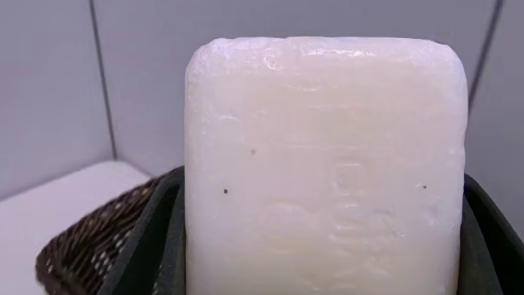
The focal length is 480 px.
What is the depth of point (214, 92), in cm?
10.3
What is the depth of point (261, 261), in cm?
10.6
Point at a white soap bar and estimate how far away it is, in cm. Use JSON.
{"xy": [325, 118], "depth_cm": 10.2}
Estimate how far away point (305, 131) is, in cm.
10.2
